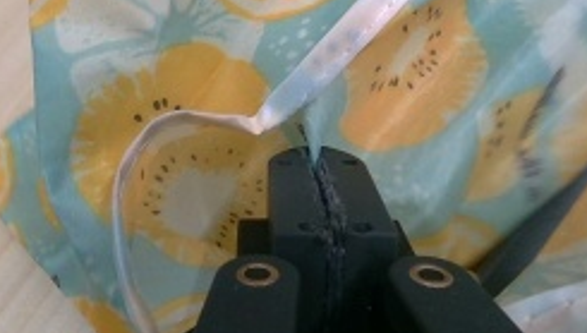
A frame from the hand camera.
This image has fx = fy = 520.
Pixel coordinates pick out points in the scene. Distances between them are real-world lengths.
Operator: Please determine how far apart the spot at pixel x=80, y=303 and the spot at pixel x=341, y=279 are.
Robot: about 123 mm
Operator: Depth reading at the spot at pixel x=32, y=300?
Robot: about 175 mm
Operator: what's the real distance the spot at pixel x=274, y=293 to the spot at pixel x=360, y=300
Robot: about 18 mm
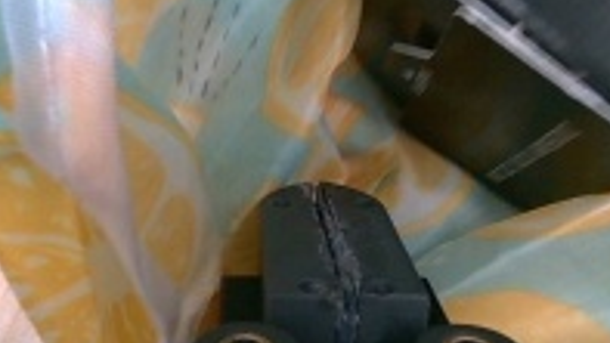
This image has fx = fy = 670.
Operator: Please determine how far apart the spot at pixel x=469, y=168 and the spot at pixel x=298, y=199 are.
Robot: about 32 mm
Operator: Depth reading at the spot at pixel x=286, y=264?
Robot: about 82 mm
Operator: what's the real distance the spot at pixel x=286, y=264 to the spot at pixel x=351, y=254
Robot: about 8 mm
